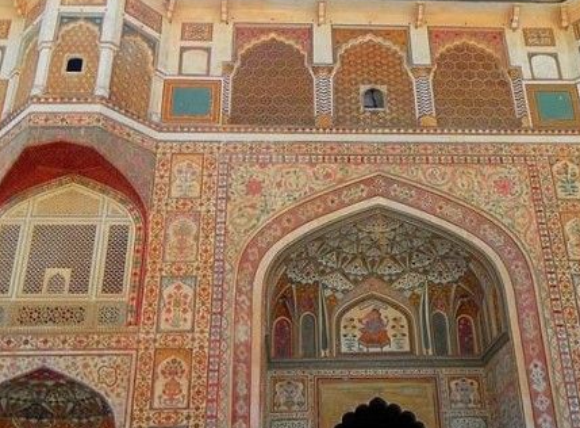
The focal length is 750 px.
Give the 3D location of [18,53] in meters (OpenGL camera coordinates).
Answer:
(-3.85, 2.27, -11.01)

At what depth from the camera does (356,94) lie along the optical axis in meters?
11.0

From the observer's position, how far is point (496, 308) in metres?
9.78

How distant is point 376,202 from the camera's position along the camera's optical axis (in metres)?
9.88

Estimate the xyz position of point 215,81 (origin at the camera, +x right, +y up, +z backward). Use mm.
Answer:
(-1057, 1881, -10897)

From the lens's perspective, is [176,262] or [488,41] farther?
[488,41]

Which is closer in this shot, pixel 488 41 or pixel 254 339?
pixel 254 339

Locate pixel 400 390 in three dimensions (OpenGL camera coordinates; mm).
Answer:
(1515, -2413, -10121)

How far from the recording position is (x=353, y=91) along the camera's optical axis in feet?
36.0

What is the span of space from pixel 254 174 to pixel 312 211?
95 cm

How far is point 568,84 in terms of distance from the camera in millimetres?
10948

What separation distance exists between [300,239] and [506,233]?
269 centimetres

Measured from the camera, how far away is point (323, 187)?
999cm

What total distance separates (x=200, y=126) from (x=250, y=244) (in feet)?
6.48

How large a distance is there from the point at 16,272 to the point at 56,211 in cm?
97

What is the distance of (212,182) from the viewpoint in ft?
32.8

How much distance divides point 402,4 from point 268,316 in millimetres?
5139

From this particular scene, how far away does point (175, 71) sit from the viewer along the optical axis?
11.0 meters

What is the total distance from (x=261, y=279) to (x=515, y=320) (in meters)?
3.19

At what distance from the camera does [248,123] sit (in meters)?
10.5

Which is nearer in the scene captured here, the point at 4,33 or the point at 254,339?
the point at 254,339
